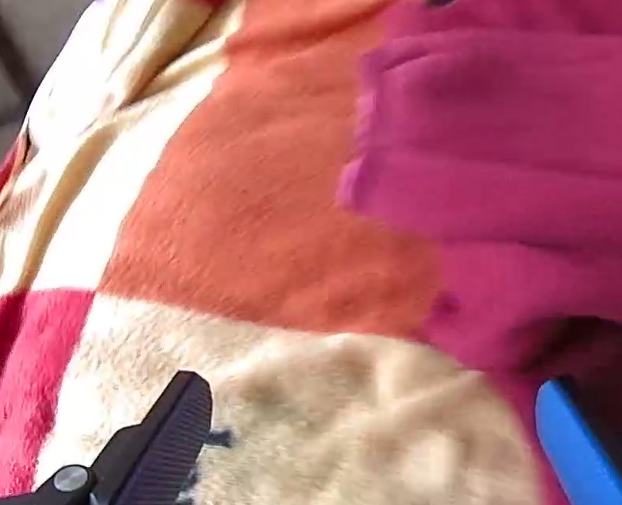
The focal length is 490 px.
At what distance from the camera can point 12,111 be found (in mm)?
1503

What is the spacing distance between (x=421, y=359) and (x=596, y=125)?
86 mm

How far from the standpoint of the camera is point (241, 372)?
0.146m

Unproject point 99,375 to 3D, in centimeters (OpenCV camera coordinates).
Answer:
(-7.1, 4.0, 14.7)

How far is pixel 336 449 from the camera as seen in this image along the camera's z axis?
132 millimetres

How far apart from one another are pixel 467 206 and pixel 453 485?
7.8cm

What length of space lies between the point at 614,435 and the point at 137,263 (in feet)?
0.511

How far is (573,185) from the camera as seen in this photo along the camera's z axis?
0.342 feet

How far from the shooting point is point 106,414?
0.460 ft

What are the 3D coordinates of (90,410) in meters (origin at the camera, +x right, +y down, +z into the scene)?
(-0.073, 0.051, 0.141)

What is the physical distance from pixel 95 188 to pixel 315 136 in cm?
10.0

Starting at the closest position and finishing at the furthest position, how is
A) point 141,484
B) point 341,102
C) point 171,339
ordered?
point 141,484, point 171,339, point 341,102

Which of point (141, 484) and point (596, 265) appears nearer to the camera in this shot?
point (141, 484)

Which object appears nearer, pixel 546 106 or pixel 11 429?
pixel 546 106

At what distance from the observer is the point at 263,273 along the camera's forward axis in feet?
0.528

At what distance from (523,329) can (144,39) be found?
231 millimetres

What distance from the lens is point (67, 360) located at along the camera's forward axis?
15.2 cm

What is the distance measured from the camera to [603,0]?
0.559 feet

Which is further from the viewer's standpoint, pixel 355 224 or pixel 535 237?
pixel 355 224

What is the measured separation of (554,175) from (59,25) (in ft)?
5.332

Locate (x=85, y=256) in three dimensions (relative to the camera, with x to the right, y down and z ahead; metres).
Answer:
(-0.089, 0.002, 0.177)

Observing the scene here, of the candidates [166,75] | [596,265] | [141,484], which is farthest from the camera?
[166,75]

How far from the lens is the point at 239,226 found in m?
0.170
